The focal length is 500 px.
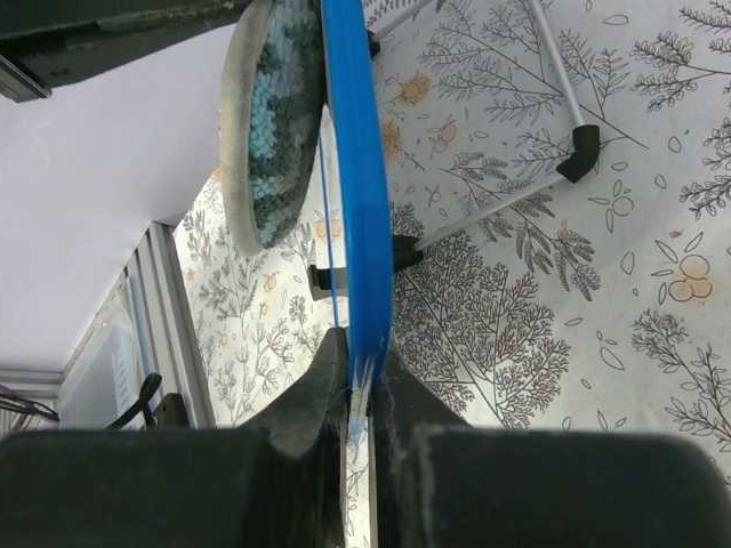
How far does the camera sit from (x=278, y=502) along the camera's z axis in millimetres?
37

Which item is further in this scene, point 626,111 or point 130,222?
point 130,222

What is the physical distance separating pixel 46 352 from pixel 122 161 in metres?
0.31

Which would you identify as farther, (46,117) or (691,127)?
(46,117)

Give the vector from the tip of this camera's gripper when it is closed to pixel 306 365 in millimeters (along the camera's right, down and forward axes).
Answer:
(-36, 39, 167)

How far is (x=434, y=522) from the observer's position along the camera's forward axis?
3.2 centimetres

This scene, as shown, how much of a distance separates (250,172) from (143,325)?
16.98 inches

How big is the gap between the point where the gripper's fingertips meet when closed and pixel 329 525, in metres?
0.09

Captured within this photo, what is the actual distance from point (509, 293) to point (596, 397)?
0.06 metres

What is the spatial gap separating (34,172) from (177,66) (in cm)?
16.8

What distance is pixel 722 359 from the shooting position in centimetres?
16.8

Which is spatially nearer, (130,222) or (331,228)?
(331,228)

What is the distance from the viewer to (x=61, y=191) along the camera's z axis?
0.48 metres

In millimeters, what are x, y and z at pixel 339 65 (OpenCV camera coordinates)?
(-5, -37, 88)

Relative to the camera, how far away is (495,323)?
23.1 cm

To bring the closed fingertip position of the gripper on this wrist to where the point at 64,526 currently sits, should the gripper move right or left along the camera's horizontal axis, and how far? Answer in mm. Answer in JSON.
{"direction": "left", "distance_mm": 18}

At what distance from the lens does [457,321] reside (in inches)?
9.65

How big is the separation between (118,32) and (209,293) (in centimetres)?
31.5

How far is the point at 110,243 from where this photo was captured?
0.54 meters

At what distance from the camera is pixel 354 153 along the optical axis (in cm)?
8.4

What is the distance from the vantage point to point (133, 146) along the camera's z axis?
0.47 m

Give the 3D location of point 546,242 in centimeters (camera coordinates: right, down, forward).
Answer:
(8.1, -1.4, 22.1)

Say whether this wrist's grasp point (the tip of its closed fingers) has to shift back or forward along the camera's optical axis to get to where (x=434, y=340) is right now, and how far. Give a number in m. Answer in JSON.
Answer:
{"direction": "forward", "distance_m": 0.103}

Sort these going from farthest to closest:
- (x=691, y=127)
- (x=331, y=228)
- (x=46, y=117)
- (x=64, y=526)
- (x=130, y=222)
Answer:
(x=130, y=222), (x=46, y=117), (x=331, y=228), (x=691, y=127), (x=64, y=526)

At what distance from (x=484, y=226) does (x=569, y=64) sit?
8.5 cm

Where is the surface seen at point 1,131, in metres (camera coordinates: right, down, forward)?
(-0.311, -0.122, 0.418)

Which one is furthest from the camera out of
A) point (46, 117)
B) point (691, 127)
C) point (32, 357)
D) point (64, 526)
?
point (32, 357)
